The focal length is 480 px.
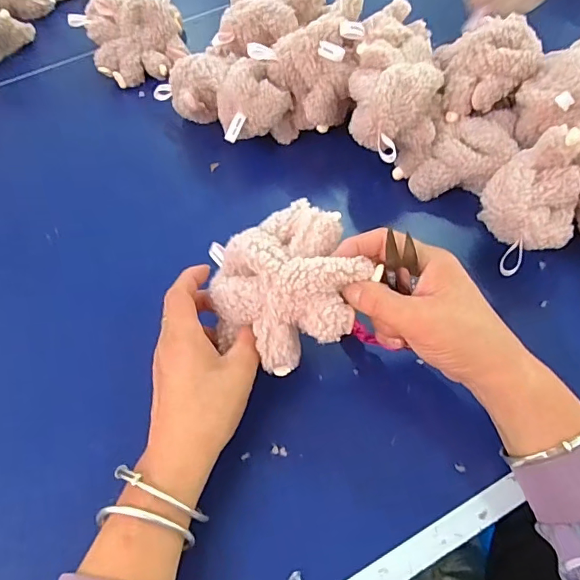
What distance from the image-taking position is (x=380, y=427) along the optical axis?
37.1 cm

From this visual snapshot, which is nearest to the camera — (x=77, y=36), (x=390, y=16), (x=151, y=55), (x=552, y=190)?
(x=552, y=190)

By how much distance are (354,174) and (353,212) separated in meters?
0.045

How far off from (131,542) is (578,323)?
1.248 feet

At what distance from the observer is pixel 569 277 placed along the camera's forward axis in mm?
419

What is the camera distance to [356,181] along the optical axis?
1.678 ft

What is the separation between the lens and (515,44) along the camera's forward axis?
46.9cm

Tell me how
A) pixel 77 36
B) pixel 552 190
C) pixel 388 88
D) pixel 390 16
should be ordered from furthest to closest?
1. pixel 77 36
2. pixel 390 16
3. pixel 388 88
4. pixel 552 190

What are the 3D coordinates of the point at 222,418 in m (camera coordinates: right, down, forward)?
(-0.046, 0.088, 0.326)

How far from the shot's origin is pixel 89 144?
61.1 centimetres

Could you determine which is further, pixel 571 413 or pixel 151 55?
pixel 151 55

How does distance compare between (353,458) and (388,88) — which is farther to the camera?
(388,88)

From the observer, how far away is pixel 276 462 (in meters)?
0.359

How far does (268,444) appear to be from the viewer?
367 millimetres

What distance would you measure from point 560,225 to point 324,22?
0.292 m

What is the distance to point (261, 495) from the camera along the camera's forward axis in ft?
1.133

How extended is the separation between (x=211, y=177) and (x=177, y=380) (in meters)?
0.288

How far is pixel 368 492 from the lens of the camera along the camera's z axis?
1.134 feet

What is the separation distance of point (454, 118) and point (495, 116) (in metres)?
0.039

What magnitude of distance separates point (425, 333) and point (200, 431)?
0.526 ft

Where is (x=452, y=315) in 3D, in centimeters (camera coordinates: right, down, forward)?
(10.3, 1.6, 30.3)

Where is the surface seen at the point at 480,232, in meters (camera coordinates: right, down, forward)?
(0.183, -0.055, 0.458)

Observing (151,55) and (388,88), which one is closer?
(388,88)
